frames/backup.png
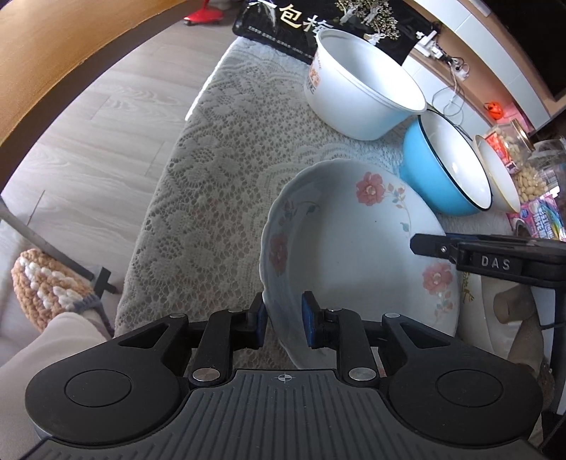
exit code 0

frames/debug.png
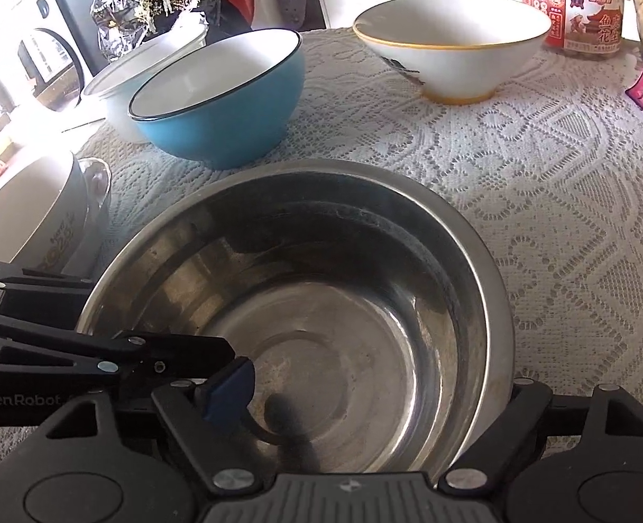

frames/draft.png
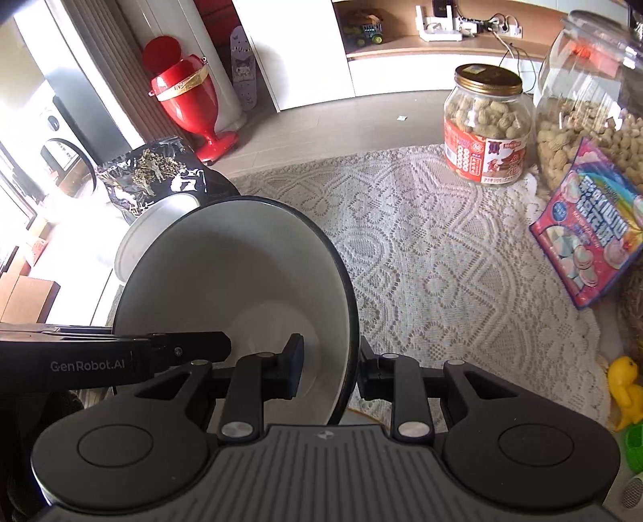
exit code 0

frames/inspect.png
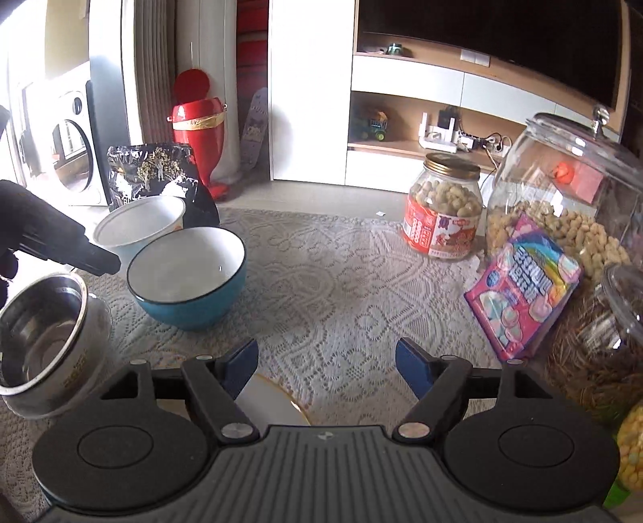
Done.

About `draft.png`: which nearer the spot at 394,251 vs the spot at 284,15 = spot at 394,251
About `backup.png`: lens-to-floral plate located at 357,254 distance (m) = 0.222
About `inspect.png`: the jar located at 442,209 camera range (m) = 0.397
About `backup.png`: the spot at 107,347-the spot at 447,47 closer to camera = spot at 107,347
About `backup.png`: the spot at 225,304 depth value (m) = 0.172
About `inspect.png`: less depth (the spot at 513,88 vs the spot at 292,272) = spot at 292,272
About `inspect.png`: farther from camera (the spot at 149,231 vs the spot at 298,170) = spot at 298,170
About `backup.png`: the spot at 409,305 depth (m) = 0.219
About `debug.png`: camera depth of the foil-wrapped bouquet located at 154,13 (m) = 0.381
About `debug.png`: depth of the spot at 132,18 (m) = 0.391
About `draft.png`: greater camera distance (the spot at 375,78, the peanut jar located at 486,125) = spot at 375,78
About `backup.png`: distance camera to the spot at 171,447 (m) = 0.034
